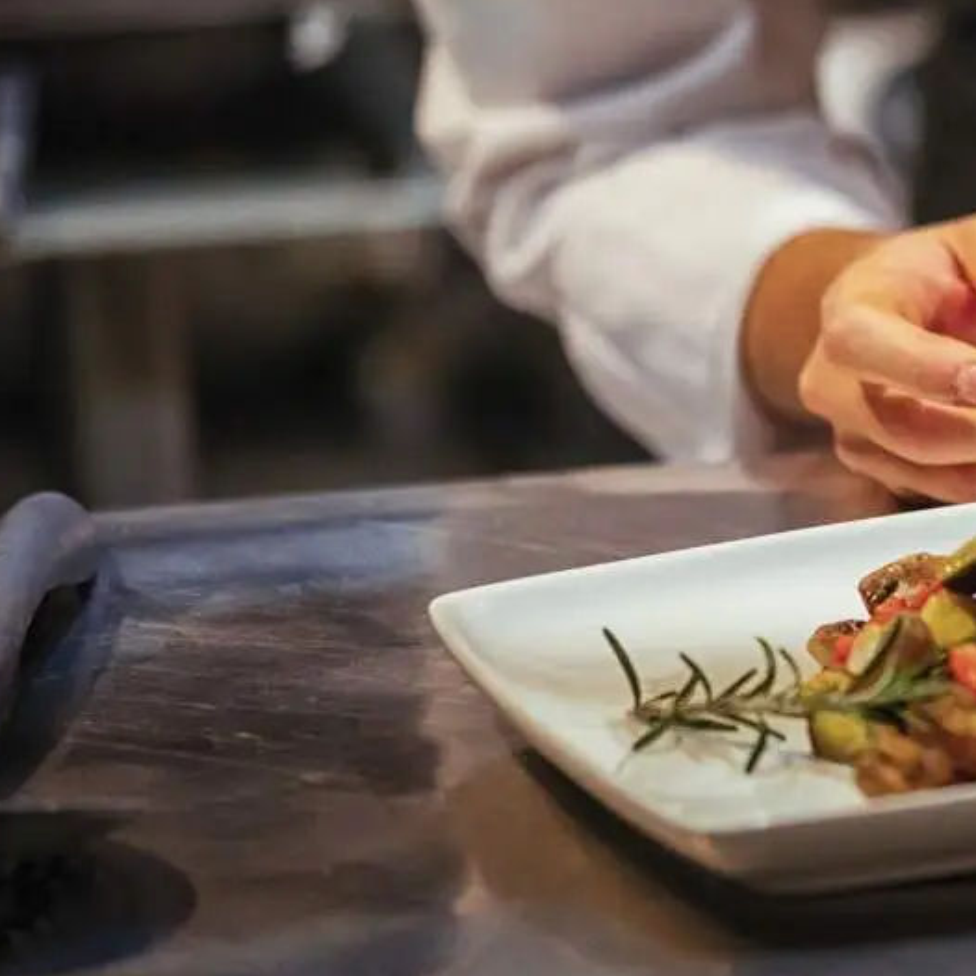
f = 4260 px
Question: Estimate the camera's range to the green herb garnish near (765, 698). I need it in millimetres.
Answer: 1029 mm

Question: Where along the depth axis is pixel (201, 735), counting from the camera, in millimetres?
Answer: 1068 mm

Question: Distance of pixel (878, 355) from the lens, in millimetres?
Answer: 1200 mm

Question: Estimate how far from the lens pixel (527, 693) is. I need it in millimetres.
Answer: 1028 mm

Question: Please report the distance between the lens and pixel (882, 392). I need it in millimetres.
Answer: 1222 mm

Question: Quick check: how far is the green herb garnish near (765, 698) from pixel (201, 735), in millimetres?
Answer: 150 mm

